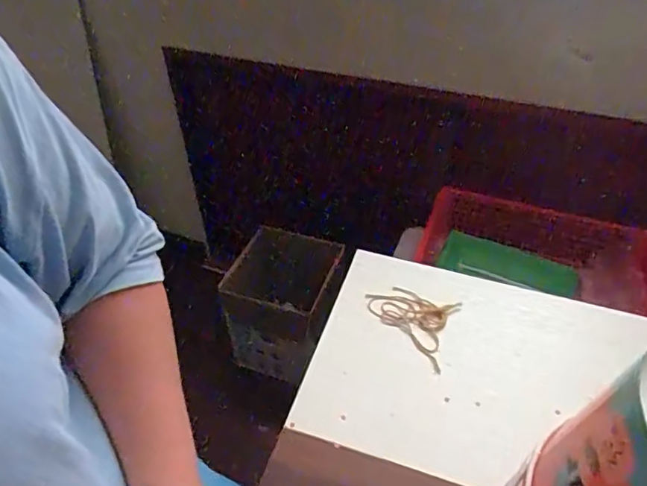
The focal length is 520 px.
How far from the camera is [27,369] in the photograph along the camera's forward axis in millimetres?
218

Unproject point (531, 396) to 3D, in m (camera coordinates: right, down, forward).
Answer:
(0.236, 0.174, 0.590)

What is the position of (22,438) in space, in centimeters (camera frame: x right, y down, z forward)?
(-12.0, 7.8, 20.6)

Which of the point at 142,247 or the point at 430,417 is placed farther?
the point at 430,417

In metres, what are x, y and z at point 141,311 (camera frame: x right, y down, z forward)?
(-0.129, 0.049, 0.366)

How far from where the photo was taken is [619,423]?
255 mm

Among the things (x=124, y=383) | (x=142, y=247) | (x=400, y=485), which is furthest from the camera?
(x=400, y=485)

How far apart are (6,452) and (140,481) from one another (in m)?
0.14

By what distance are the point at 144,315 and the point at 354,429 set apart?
284 millimetres

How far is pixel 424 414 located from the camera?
0.56m

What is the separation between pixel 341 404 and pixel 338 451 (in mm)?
51

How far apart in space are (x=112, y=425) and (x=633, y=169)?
45.63 inches

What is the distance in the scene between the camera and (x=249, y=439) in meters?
0.54

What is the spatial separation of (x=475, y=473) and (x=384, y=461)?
0.296ft

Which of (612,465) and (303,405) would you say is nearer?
(612,465)

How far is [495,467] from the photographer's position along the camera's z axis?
52.2 cm

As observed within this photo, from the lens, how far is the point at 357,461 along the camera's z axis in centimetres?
52.7

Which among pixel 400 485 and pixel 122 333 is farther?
pixel 400 485

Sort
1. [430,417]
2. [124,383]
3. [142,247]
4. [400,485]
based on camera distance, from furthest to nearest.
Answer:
[430,417] → [400,485] → [142,247] → [124,383]

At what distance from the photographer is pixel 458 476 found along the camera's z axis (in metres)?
0.51

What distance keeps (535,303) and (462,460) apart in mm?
251

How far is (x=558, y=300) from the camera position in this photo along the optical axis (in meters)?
0.69

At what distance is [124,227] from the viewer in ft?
1.19
